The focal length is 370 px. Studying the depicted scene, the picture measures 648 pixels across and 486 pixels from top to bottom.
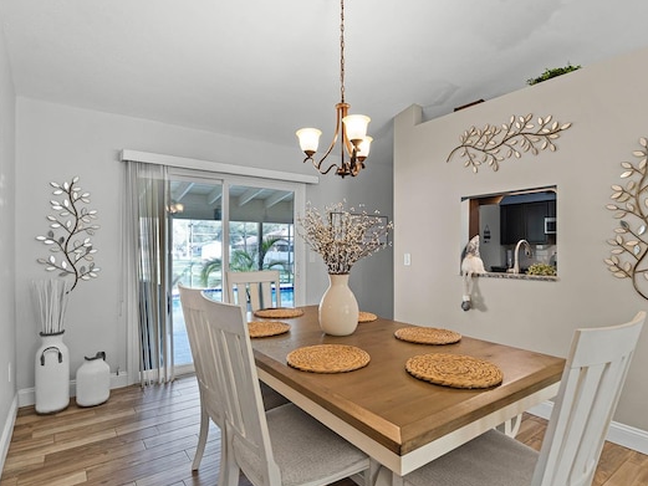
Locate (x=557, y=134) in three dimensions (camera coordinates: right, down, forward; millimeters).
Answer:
(1612, -744, 2523)

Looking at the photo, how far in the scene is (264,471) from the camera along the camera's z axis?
1.16 meters

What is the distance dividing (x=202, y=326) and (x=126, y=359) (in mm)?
2299

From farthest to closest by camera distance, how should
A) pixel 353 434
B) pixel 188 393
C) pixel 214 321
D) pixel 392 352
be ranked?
pixel 188 393 → pixel 392 352 → pixel 214 321 → pixel 353 434

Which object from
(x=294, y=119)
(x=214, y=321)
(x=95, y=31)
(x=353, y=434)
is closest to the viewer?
(x=353, y=434)

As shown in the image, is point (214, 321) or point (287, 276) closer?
point (214, 321)

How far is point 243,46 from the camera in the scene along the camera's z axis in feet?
8.45

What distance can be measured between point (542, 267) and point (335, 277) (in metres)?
1.76

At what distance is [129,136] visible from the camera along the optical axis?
3.28 m

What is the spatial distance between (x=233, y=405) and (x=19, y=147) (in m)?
2.83

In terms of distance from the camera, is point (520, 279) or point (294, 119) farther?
point (294, 119)

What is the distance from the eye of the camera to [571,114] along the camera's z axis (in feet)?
8.06

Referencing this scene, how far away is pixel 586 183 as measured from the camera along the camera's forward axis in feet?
7.83

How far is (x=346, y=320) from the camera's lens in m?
1.74

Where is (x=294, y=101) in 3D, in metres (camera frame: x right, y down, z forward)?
(-0.26, -1.26, 3.33)

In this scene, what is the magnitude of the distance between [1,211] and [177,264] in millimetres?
1500

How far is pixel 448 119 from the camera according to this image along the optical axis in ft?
10.6

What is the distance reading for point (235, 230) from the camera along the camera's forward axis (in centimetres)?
386

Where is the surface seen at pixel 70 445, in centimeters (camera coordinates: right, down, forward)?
(-152, 121, 223)

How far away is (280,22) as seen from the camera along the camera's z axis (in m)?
2.39

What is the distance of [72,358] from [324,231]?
2.59 metres

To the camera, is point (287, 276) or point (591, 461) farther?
point (287, 276)

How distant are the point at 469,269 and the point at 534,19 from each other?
1806mm
